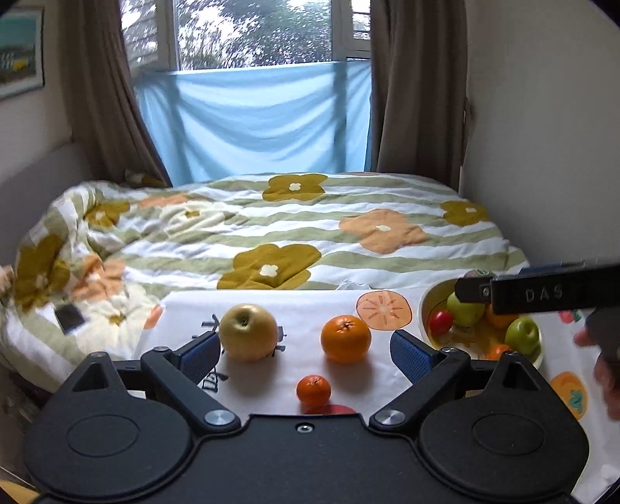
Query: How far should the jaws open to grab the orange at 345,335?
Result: That'd be about 59 mm.
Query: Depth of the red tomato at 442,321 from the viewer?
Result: Roughly 346 mm.
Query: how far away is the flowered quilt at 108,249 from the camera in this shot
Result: About 883 mm from the camera.
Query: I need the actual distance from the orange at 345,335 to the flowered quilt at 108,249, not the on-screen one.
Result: It comes to 963 mm.
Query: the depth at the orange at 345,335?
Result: I'd say 318 mm.
